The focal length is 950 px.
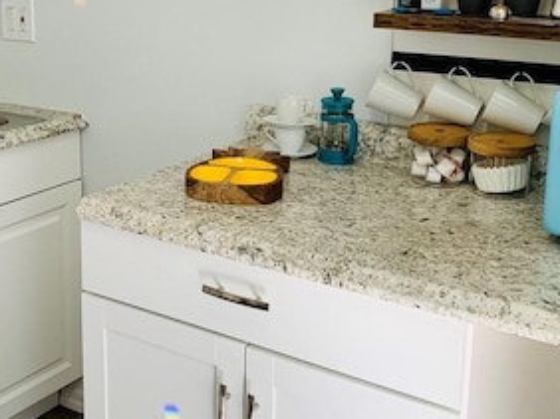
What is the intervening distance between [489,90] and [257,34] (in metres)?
0.56

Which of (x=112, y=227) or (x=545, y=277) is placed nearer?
(x=545, y=277)

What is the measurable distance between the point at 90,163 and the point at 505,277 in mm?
1421

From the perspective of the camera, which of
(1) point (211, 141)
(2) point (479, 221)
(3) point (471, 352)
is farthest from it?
(1) point (211, 141)

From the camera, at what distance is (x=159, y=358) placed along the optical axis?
182 centimetres

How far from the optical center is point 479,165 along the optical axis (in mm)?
1914

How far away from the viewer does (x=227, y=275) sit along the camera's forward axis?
1.69 metres

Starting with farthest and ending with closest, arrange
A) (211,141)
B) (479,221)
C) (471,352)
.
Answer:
(211,141), (479,221), (471,352)

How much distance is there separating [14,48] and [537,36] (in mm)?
1493

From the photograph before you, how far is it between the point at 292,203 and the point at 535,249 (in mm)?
442

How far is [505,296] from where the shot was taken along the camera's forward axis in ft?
4.72

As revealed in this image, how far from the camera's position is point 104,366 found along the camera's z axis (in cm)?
191

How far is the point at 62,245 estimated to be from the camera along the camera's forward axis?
2644mm

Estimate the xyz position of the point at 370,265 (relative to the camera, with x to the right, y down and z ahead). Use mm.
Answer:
(140, 86, 1538)

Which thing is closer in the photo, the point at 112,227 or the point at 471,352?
the point at 471,352

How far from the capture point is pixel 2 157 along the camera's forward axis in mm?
2377

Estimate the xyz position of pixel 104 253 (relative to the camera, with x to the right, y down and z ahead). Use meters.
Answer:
(-0.34, 0.09, 1.84)

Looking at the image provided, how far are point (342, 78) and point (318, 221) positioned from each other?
558 mm

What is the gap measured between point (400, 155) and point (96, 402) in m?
0.84

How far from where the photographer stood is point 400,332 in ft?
5.05

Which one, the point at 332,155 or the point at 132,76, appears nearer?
the point at 332,155

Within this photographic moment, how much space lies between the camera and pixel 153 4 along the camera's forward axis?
7.79 feet

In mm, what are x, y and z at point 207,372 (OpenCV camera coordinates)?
(-135, 297, 1765)
